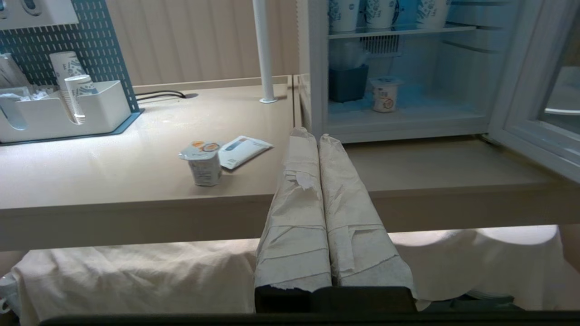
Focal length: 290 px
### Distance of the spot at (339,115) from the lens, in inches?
24.2

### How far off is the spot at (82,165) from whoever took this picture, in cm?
60.9

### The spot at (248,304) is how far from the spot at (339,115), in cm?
51.4

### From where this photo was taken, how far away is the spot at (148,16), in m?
0.972

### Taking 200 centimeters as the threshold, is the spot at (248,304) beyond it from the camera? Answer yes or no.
no

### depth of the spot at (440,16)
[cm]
57.0

